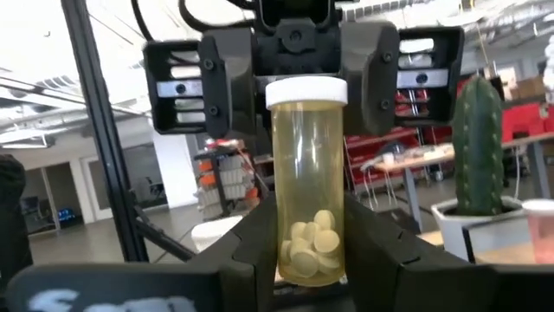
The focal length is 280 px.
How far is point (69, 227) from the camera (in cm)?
506.5
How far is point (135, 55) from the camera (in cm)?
387.7
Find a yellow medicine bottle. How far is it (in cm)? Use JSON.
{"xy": [306, 100], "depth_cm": 8.8}
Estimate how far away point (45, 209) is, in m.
4.731
